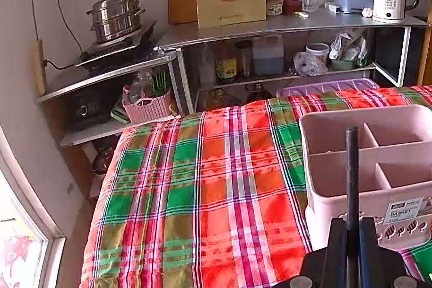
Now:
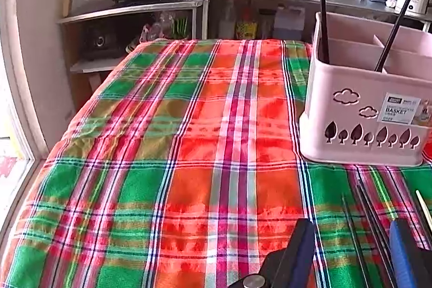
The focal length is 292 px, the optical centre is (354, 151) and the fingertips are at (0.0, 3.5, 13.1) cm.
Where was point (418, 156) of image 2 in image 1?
[427, 234]
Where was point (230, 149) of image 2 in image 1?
[249, 272]
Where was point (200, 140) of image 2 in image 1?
[217, 267]
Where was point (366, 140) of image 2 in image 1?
[375, 237]
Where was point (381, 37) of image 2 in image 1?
[371, 122]
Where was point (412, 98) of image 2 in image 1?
[415, 199]
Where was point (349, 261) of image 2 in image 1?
out of view
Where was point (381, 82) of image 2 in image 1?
[382, 198]
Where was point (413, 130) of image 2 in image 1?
[419, 220]
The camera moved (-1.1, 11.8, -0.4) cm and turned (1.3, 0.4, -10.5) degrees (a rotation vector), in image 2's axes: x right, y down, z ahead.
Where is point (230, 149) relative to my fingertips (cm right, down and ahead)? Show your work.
Match in image 1: (249, 272)
Lens distortion: too large to triangulate
Depth by eye ≈ 29.0 cm
Right of the camera ≈ -13.2 cm
Down from the camera ≈ -0.2 cm
Offset = (right, down, depth) - fingertips = (-13.2, -0.2, 29.0) - (0.0, 3.5, 13.1) = (-13.2, -3.7, 15.9) cm
Between the fingers? no
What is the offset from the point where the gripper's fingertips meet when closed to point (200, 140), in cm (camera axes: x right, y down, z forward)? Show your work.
Match in image 1: (217, 267)
Lens distortion: too large to triangulate
Depth by eye ≈ 28.7 cm
Right of the camera ≈ -16.9 cm
Down from the camera ≈ -1.2 cm
Offset = (right, down, depth) - fingertips = (-16.9, -1.2, 28.7) - (0.0, 3.5, 13.1) = (-16.9, -4.7, 15.6) cm
Between the fingers? no
